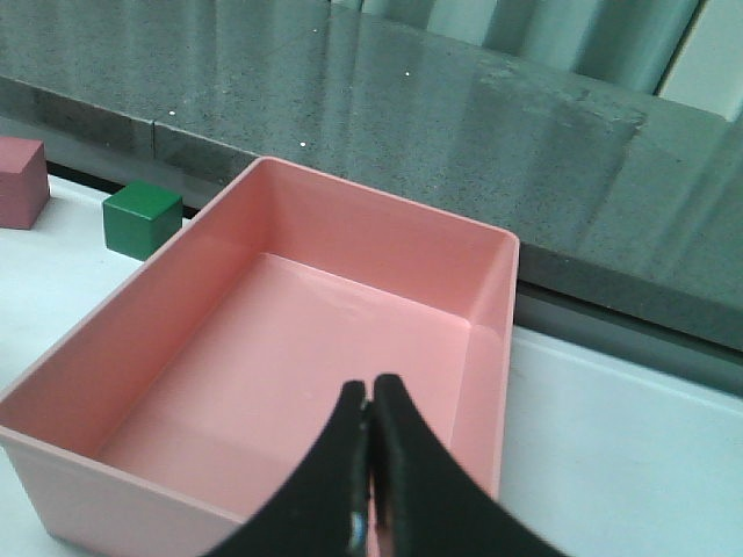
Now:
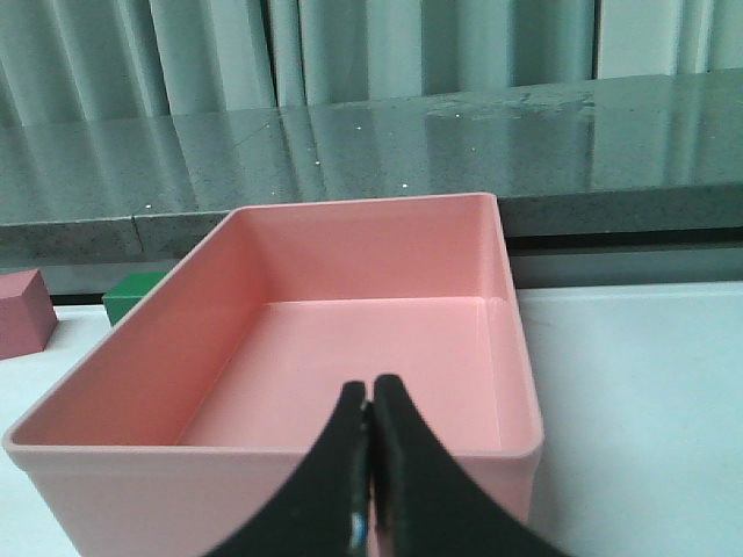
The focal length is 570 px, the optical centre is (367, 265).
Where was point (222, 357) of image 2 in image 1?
[207, 310]
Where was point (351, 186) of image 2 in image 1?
[382, 163]
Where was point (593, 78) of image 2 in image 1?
[656, 94]
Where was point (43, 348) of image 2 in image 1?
[30, 227]
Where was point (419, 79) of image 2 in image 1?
[486, 22]
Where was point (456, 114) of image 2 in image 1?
[509, 92]
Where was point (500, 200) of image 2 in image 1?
[522, 244]
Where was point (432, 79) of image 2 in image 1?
[498, 27]
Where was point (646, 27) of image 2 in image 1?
[727, 62]
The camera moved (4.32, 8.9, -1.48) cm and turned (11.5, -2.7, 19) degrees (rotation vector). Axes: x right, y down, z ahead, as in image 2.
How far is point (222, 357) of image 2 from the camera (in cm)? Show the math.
Match in image 1: (207, 310)
Lens distortion: small
Without the rotation = (207, 310) rotated by (-11.5, 2.7, -19) degrees = (272, 473)
Parallax in y = 473 − 357 = 116 px
Pixels from centre = 473 − 265 = 208 px
Depth = (focal length × move down − pixels from centre × move ahead) ÷ parallax = (570 × 8.9 − 208 × (-1.48)) ÷ 116 = (5073 − (-307.84)) ÷ 116 = 5380.84 ÷ 116 = 46.4 cm
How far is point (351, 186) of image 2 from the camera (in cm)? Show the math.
Match in image 1: (382, 163)
Lens distortion: small
Without the rotation = (382, 163) rotated by (-11.5, 2.7, -19) degrees = (393, 273)
Parallax in y = 273 − 186 = 87 px
Pixels from centre = 273 − 265 = 8 px
Depth = (focal length × move down − pixels from centre × move ahead) ÷ parallax = (570 × 8.9 − 8 × (-1.48)) ÷ 87 = (5073 − (-11.84)) ÷ 87 = 5084.84 ÷ 87 = 58.4 cm
